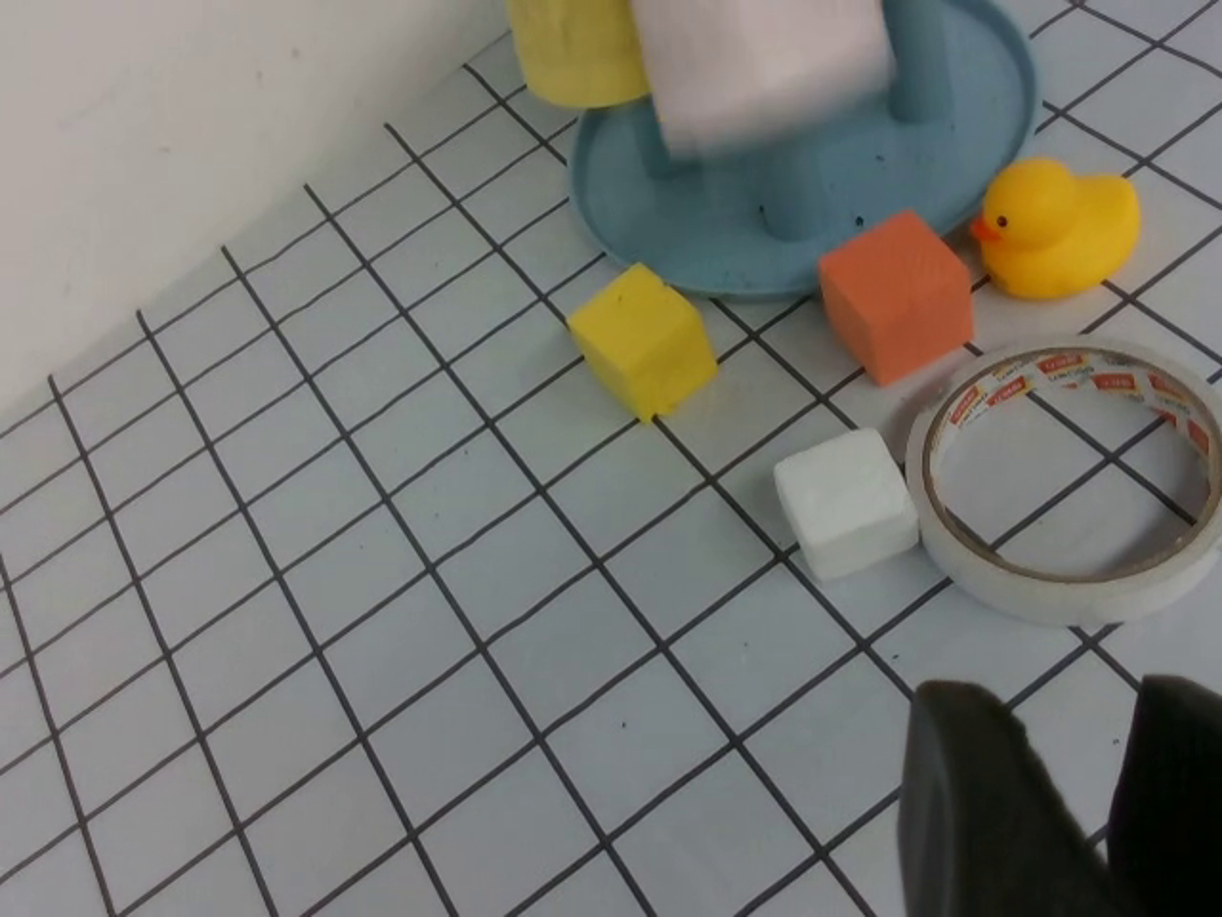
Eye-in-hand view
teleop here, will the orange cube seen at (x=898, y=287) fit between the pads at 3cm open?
No.

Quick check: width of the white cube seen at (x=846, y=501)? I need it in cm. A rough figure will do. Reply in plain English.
Side to side, the width of the white cube seen at (x=846, y=501) is about 4cm.

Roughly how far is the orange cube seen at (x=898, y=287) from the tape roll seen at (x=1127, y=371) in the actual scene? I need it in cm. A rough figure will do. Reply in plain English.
Between the orange cube seen at (x=898, y=287) and the tape roll seen at (x=1127, y=371), the distance is 7cm.

